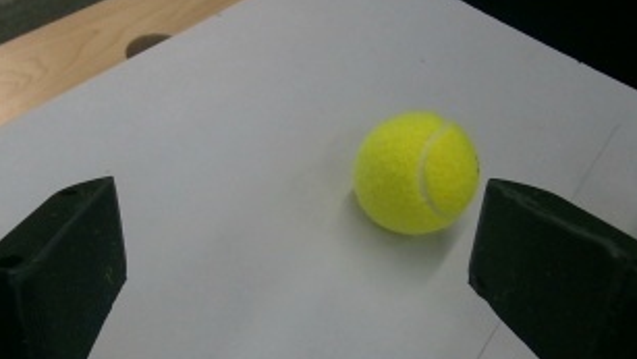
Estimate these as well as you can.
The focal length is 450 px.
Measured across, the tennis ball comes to 2.5in.
